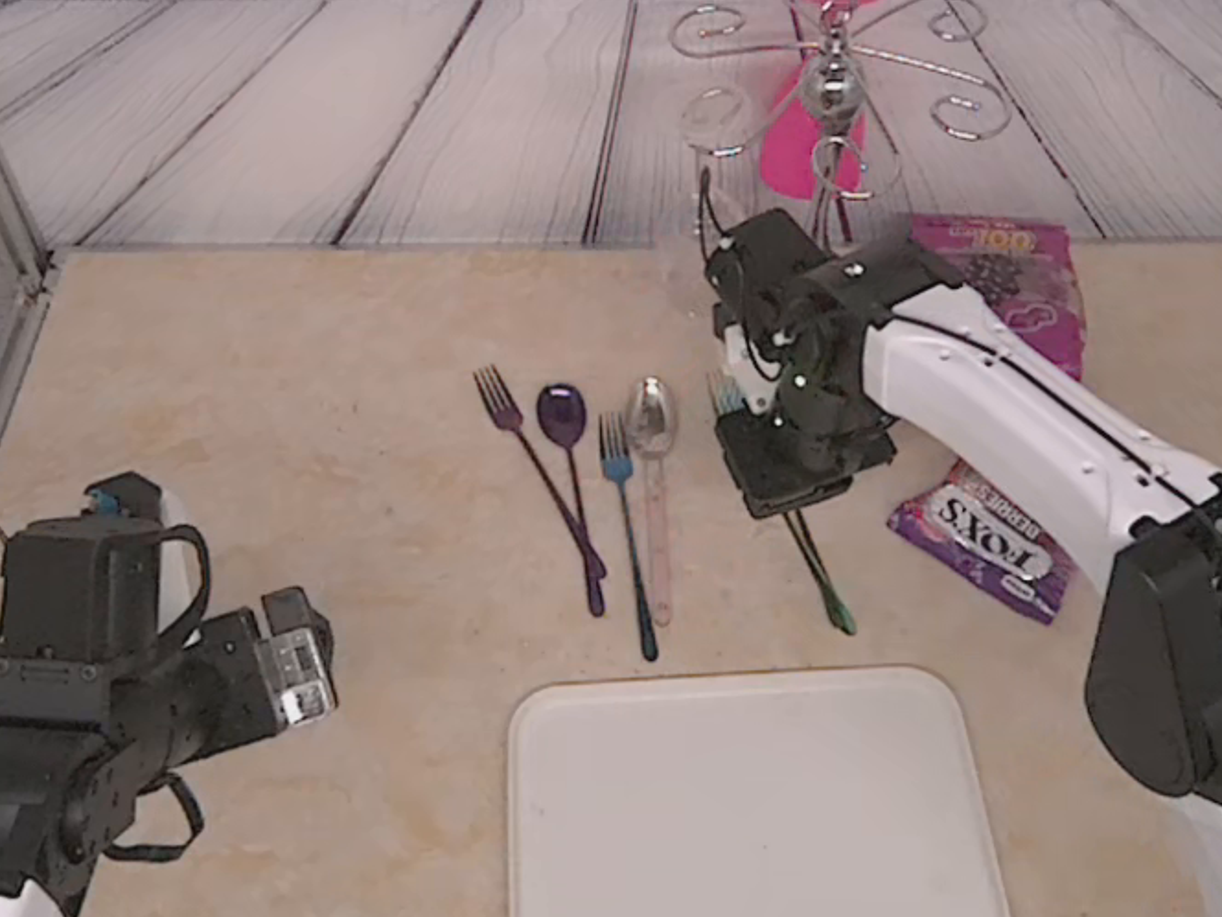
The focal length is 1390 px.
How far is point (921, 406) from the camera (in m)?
0.68
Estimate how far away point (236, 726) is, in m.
0.68
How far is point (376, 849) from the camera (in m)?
0.89
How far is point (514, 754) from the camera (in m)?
0.92
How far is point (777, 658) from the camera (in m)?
0.98
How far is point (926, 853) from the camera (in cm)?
87.6
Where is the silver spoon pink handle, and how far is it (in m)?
(650, 417), 1.093 m
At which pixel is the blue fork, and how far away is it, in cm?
(615, 431), 110.0 cm
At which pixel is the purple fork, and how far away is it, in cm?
(494, 391), 112.9 cm
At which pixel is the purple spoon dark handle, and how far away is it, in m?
(562, 409), 1.109 m
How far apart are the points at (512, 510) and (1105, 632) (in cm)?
55.1
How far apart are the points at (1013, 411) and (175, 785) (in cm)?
43.5
